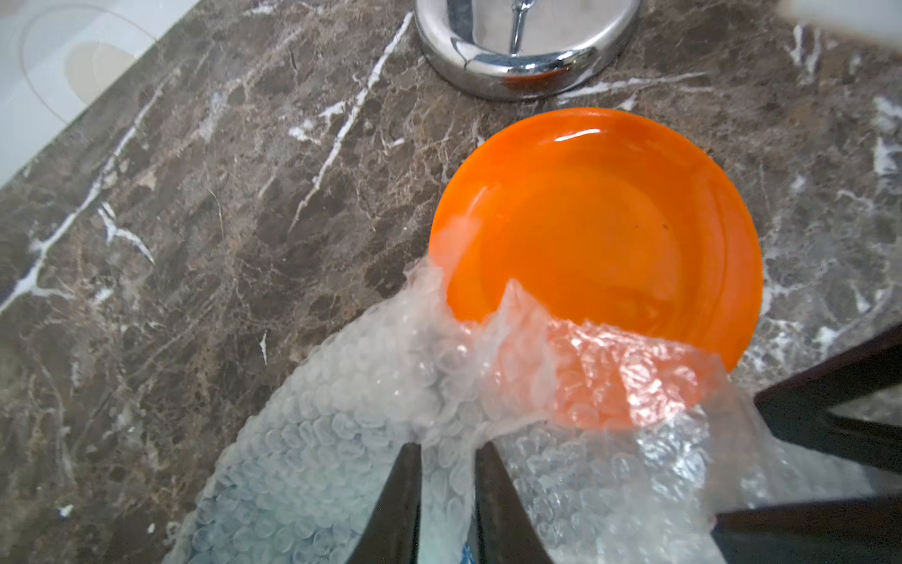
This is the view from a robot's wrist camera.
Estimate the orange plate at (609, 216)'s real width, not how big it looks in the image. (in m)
0.103m
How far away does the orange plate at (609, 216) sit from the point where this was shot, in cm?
16.7cm
